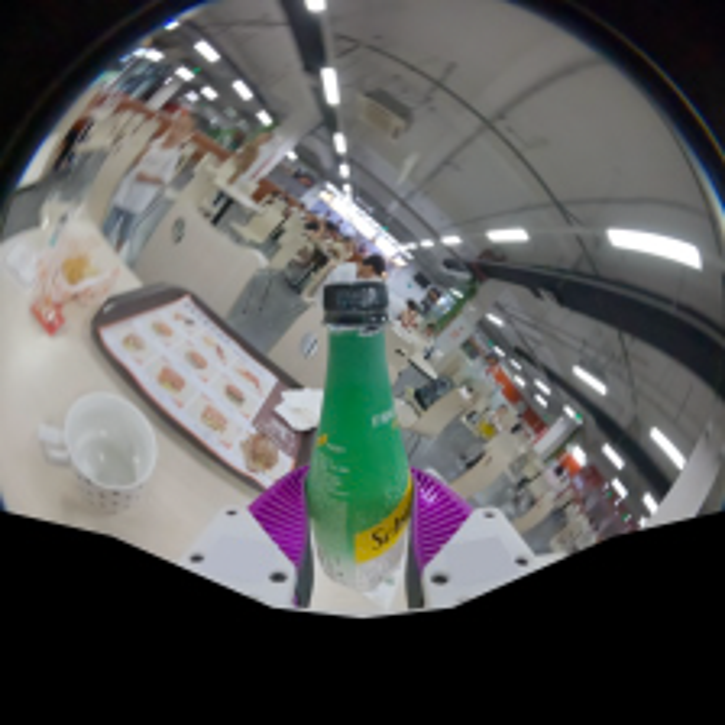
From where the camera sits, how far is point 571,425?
6.38 meters

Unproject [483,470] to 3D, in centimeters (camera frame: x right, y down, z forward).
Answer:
(63.4, 58.3, 132.5)

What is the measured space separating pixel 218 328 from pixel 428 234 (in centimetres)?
739.4

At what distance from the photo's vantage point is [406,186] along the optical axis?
216.41 inches

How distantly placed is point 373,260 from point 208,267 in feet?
6.50

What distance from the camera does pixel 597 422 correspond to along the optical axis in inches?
201.17

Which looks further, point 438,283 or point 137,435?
point 438,283

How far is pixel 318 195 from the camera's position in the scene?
21.771 feet

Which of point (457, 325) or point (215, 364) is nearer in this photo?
point (215, 364)

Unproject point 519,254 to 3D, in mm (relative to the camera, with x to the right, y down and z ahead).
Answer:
(3084, -2124, 4717)

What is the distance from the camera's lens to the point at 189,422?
30.8 centimetres

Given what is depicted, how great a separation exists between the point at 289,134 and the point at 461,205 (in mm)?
4135

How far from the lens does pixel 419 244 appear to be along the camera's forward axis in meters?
7.21

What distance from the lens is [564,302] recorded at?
11.577 feet

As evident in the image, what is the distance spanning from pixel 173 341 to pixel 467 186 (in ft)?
16.67

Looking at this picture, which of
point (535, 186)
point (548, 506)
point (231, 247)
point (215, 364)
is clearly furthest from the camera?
point (535, 186)

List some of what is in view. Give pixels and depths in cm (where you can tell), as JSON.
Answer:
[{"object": "table", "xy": [98, 373]}, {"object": "ceiling lights", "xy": [648, 244]}, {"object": "white cup", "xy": [108, 448]}, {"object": "green bottle", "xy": [357, 448], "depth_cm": 9.4}, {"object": "tray", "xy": [189, 364], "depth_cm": 38.2}]

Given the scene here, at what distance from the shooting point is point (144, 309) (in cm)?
36.5
